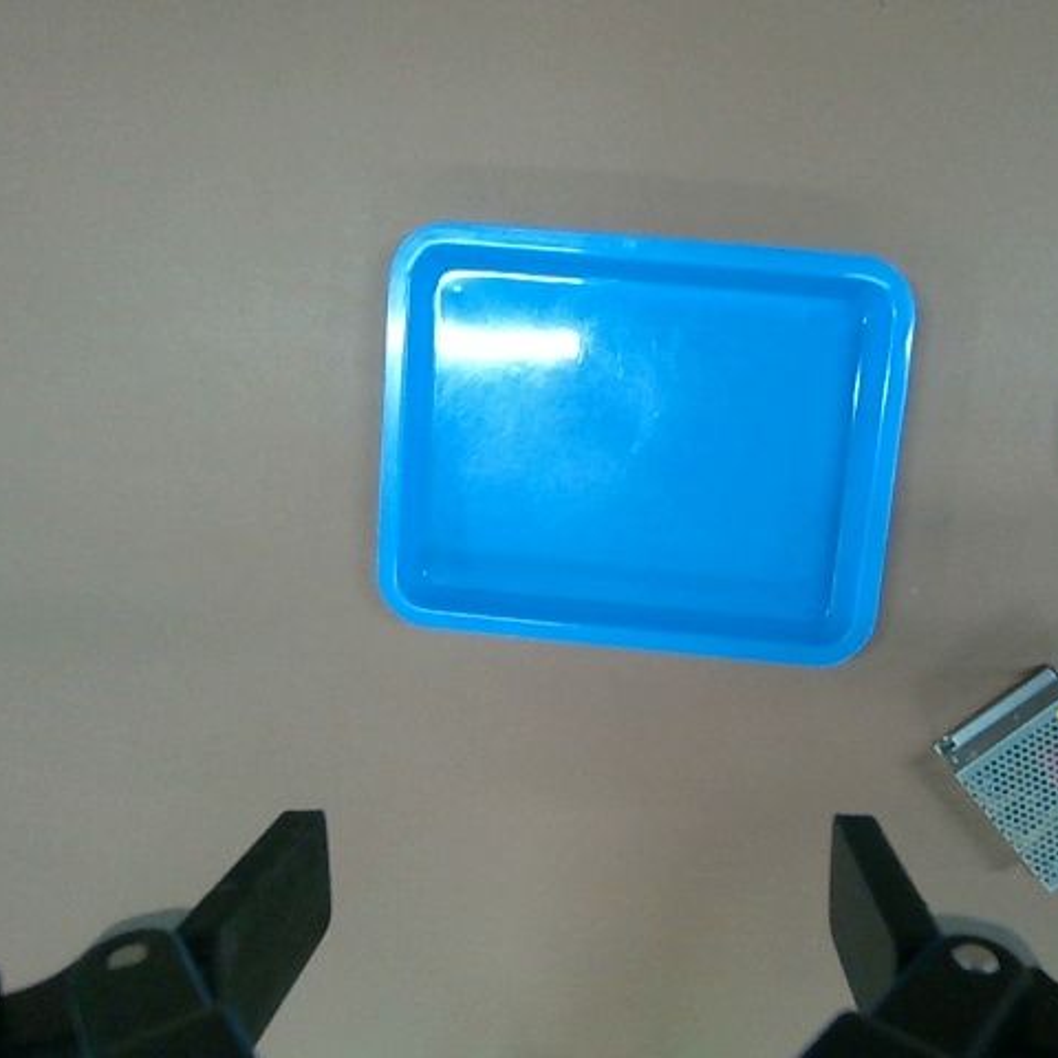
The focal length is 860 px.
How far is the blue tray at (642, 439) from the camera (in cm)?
56.1
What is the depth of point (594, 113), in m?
0.55
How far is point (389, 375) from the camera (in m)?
0.56
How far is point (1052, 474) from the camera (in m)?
0.57
